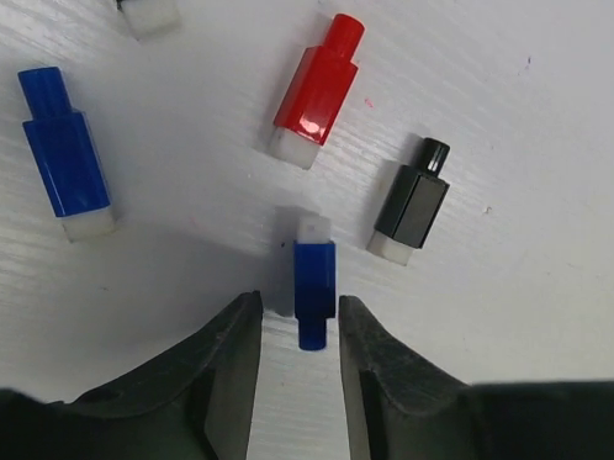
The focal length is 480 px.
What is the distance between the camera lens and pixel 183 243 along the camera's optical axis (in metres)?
0.14

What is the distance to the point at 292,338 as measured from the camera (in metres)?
0.16

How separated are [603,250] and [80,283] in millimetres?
198

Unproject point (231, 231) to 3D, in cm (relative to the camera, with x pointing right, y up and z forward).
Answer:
(-2.2, 0.0, 14.2)

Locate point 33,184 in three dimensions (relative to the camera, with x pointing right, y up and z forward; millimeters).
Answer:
(-68, 11, 122)

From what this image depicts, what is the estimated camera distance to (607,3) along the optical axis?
6.53 inches

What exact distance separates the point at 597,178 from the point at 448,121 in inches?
2.98

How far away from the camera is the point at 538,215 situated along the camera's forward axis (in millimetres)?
181

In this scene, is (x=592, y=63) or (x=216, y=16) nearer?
(x=216, y=16)

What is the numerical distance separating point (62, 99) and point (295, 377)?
109mm

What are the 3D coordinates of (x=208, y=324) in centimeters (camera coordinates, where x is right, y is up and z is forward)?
(-2.3, -2.2, 11.3)

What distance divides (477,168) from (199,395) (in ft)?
0.42

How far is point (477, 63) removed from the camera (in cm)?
15.5

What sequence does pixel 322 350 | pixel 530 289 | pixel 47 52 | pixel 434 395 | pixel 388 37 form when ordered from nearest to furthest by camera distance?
1. pixel 434 395
2. pixel 47 52
3. pixel 388 37
4. pixel 322 350
5. pixel 530 289

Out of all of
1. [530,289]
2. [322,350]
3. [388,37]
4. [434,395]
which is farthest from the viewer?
[530,289]

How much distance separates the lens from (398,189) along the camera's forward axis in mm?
151

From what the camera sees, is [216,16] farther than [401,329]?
No

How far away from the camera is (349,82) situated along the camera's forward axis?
5.19 inches

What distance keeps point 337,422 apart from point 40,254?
0.375ft

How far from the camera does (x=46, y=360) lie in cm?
13.4

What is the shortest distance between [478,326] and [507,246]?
0.109 ft

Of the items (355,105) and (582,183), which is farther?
(582,183)

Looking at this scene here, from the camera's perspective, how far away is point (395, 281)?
0.547 feet
